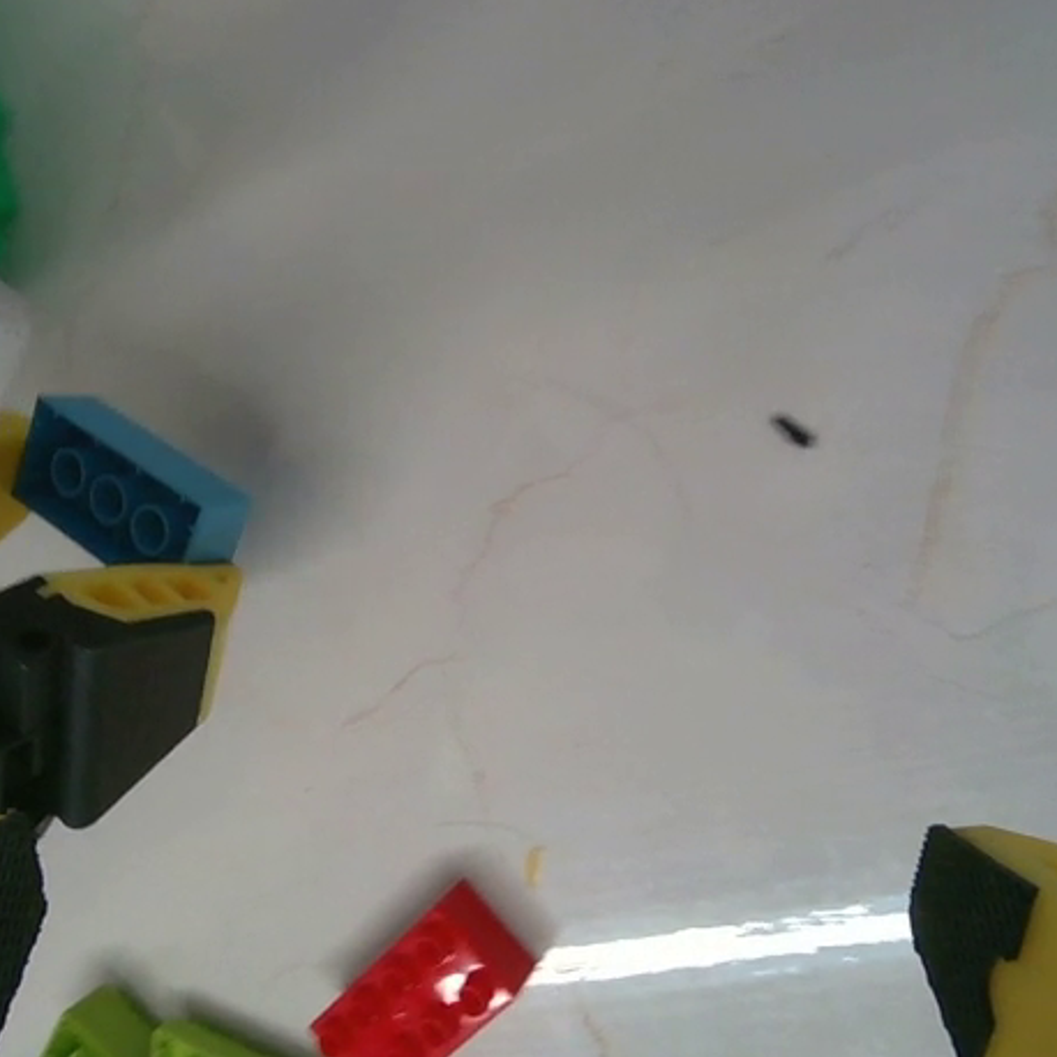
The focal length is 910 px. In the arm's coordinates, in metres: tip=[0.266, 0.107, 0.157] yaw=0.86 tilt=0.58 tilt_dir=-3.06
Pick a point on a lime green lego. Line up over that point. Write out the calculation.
Lime green lego: pixel (95, 1053)
Where the gripper would land: (718, 639)
Gap right in the image ~ -0.195 m
Gap up in the image ~ -0.153 m
Image right, in the arm's axes = (cos(yaw), sin(yaw)) = (cos(0.86), sin(0.86)) = (0.652, 0.758)
Image up, in the arm's axes = (-sin(yaw), cos(yaw)) = (-0.758, 0.652)
Move = gap right * image right + gap up * image up = -0.195 * (0.652, 0.758) + (-0.153) * (-0.758, 0.652) = (-0.011, -0.248) m
Goal = tip + move = (0.266, 0.107) + (-0.011, -0.248) = (0.255, -0.141) m
Distance to move = sqrt((-0.011)**2 + (-0.248)**2) = 0.248 m
Lined up before moving (within 0.02 m)? 0.248 >= 0.02, so no
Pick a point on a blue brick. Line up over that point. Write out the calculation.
Blue brick: pixel (95, 476)
Where the gripper would land: (718, 639)
Gap right in the image ~ -0.148 m
Gap up in the image ~ 0.039 m
Image right, in the arm's axes = (cos(yaw), sin(yaw)) = (cos(0.86), sin(0.86)) = (0.652, 0.758)
Image up, in the arm's axes = (-sin(yaw), cos(yaw)) = (-0.758, 0.652)
Move = gap right * image right + gap up * image up = -0.148 * (0.652, 0.758) + 0.039 * (-0.758, 0.652) = (-0.126, -0.087) m
Goal = tip + move = (0.266, 0.107) + (-0.126, -0.087) = (0.140, 0.020) m
Distance to move = sqrt((-0.126)**2 + (-0.087)**2) = 0.153 m
Lined up before moving (within 0.02 m)? 0.153 >= 0.02, so no
